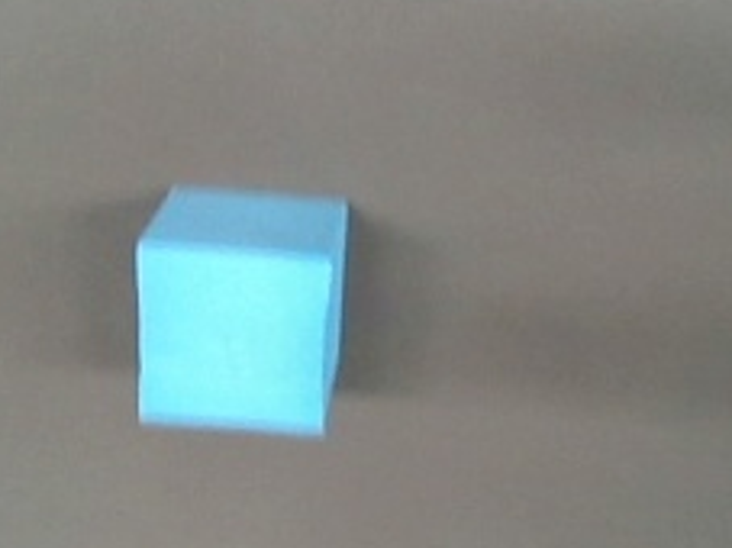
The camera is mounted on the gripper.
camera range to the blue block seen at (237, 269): 37.7 cm
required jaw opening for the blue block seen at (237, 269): 6.2 cm
